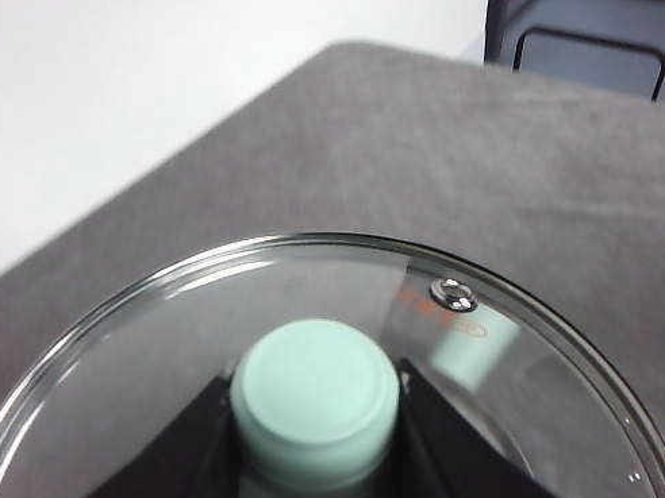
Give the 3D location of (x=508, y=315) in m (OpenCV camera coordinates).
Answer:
(0.052, 0.019, 0.183)

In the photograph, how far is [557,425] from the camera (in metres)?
0.170

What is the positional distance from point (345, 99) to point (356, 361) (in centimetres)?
67.6

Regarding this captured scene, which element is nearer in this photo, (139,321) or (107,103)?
(139,321)

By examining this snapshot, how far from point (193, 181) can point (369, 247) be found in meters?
0.473

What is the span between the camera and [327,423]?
10.1 centimetres

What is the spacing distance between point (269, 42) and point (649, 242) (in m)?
0.483

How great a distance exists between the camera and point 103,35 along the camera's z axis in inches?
21.71

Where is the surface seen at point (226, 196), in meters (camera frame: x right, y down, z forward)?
(-0.108, -0.054, 0.619)

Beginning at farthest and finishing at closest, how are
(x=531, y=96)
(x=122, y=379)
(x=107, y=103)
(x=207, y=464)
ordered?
(x=531, y=96)
(x=107, y=103)
(x=122, y=379)
(x=207, y=464)

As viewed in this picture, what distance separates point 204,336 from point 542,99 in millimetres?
662

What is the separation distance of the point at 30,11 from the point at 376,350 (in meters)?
0.495

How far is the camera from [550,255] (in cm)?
54.6

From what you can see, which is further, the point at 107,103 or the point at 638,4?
the point at 638,4

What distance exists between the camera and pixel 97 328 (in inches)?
6.85

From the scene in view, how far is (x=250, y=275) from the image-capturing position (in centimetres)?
19.4

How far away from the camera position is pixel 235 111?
745 millimetres

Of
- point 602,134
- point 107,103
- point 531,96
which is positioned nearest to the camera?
point 107,103

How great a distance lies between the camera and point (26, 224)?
55.2 cm

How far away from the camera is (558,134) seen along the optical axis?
0.685 metres

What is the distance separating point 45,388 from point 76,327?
0.019m

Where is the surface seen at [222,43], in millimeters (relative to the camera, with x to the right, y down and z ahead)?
(-124, -232, 688)

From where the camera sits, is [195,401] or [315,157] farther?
[315,157]
